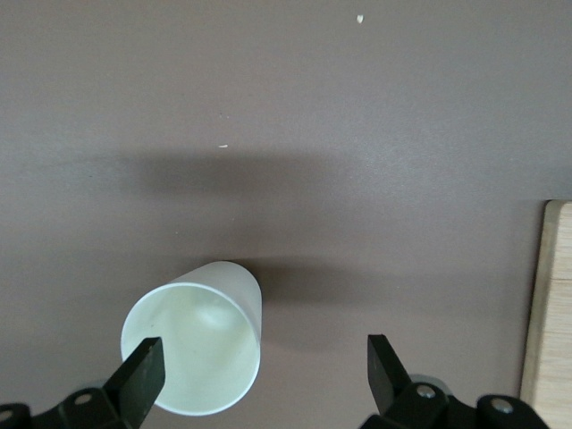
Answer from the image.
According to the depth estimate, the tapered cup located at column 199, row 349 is 234 mm from the camera.
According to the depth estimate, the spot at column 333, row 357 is 266 mm from the camera.
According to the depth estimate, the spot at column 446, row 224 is 247 mm from the camera.
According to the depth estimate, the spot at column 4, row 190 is 264 mm from the camera.
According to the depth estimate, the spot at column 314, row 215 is 252 mm from the camera.
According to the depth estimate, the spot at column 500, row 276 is 249 mm from the camera.
